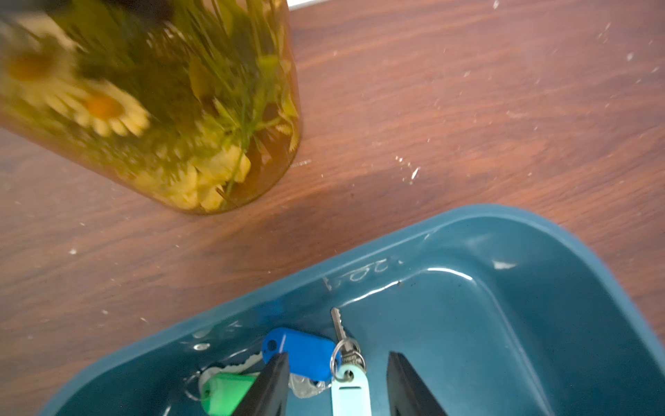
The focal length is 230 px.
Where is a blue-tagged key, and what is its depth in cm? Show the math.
Location: (310, 350)
Edge pixels: (263, 343), (330, 362)
Apparent span = √((330 - 263)² + (362 - 343)²) = 70 px
Actual span ≈ 4.1 cm
Distance = focal length × actual span / apparent span = 230 × 4.1 / 70 = 13.5 cm
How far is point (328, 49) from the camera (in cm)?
21.4
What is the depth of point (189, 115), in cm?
9.8
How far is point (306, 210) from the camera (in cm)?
17.2
